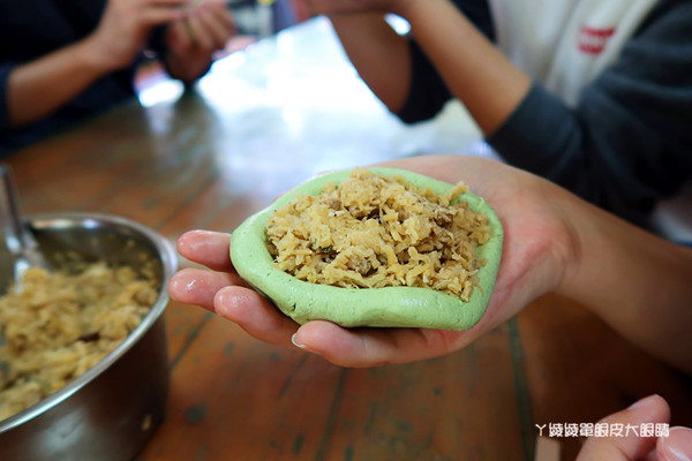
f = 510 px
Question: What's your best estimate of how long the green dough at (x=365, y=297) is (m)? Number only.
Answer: 0.105

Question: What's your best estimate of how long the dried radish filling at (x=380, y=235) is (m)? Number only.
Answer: 0.098

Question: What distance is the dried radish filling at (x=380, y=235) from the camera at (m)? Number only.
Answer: 0.228

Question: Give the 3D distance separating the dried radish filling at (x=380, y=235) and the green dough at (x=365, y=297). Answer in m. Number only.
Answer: 0.035

